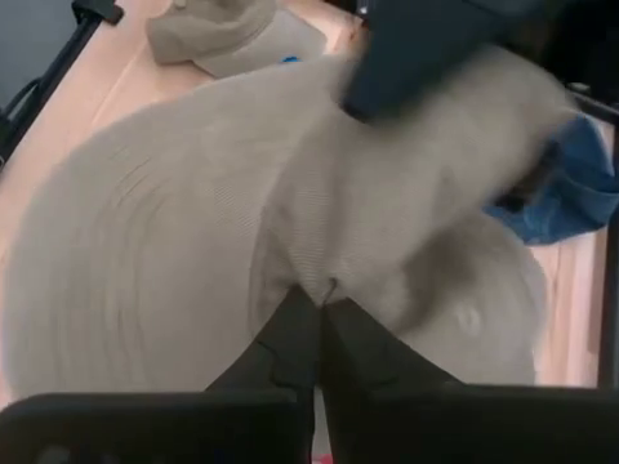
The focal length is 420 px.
Q: Can you tell how far the hat @ x=160, y=245 is from the camera? Give it in mm. No need to be exact. Just the number.
A: 129
Q: Guess how far point x=431, y=34 is from the lens. Give it in mm. No need to be exact. Just the number.
A: 108
Q: distance from camera to point x=268, y=433? Give it in mm. No need to be exact. Just the number.
A: 35
